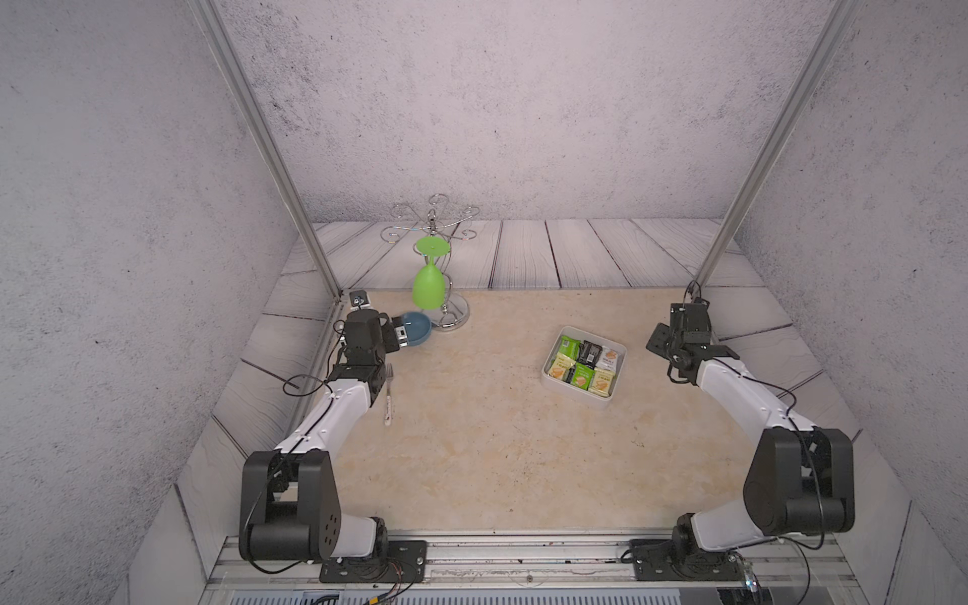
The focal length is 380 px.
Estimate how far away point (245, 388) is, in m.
0.830
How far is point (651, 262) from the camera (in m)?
1.203
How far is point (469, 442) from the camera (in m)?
0.913
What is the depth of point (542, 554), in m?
0.763
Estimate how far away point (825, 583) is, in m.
0.722
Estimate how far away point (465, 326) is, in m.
1.146
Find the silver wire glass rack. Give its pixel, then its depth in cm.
(451, 315), 119.5 cm
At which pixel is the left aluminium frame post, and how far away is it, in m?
(295, 200), 0.999 m
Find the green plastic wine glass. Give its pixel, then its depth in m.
(428, 290), 0.916 m
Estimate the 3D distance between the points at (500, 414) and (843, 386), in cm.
71.3
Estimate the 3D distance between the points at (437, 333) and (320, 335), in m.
0.376
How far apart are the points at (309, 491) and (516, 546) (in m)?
0.508
